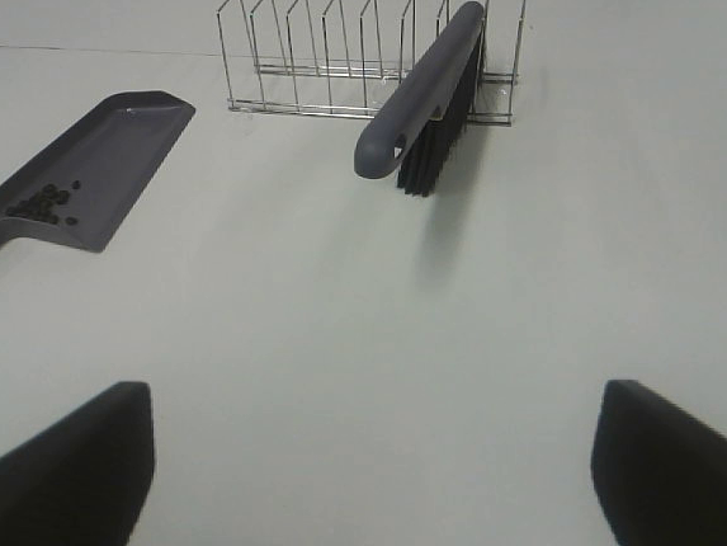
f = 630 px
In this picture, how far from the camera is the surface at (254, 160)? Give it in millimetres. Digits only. 610
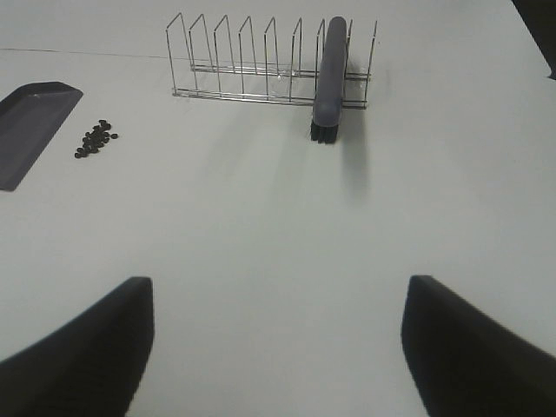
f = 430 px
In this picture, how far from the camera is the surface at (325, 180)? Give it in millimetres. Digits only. 531
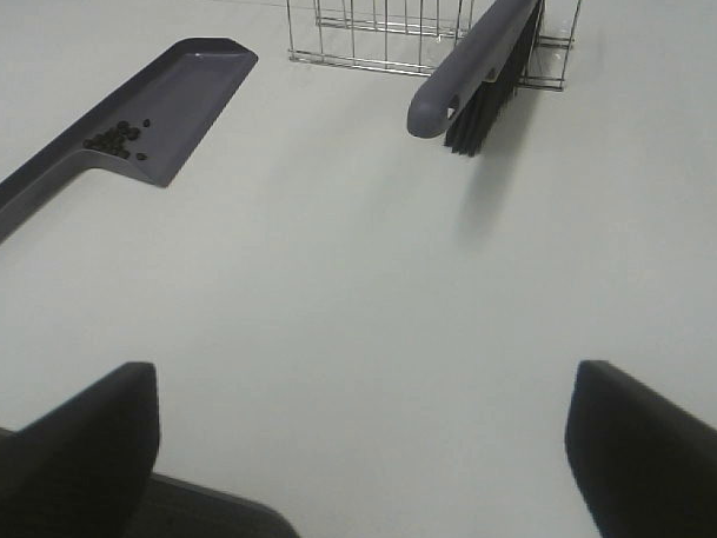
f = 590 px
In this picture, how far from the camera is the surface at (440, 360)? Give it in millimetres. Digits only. 404
